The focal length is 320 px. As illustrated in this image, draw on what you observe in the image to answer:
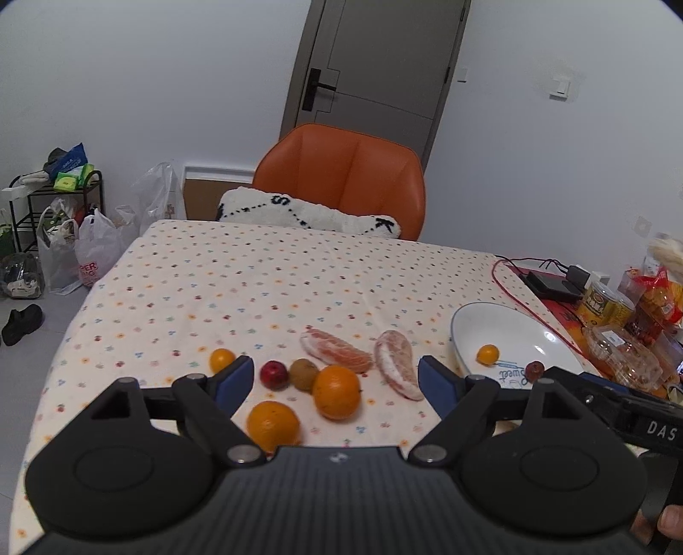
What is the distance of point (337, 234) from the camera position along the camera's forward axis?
571mm

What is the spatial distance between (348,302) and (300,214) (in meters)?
0.452

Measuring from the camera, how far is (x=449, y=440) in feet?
0.215

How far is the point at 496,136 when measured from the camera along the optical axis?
1.225 m

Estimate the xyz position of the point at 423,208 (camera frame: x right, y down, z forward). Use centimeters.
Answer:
(21.9, -20.1, 78.5)

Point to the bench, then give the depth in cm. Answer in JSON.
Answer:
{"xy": [239, 291], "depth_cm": 36.3}

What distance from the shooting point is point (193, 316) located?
30.9 cm

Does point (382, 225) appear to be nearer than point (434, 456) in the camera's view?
No

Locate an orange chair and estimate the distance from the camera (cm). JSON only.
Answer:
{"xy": [341, 179], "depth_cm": 87.4}

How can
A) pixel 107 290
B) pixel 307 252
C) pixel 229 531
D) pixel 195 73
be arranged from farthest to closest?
pixel 195 73 > pixel 307 252 > pixel 107 290 > pixel 229 531

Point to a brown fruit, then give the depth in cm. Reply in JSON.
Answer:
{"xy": [304, 375], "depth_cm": 25.9}

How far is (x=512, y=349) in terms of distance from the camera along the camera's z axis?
0.371 m

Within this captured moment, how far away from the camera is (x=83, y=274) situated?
1.128m

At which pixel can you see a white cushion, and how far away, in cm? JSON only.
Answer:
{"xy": [307, 213], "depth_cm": 79.3}

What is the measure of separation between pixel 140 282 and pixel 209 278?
0.090m

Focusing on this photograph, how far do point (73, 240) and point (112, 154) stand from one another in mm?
554

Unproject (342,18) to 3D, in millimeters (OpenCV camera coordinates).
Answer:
(25, -1374, 1209)

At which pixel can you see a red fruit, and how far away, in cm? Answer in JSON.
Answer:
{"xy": [274, 375], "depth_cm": 25.5}

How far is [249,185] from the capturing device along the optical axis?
61.56 inches

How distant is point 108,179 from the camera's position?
137.5 centimetres

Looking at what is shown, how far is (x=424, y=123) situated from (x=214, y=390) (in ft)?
6.305

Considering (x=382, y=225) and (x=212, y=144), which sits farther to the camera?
(x=212, y=144)

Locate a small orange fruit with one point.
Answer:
[222,360]
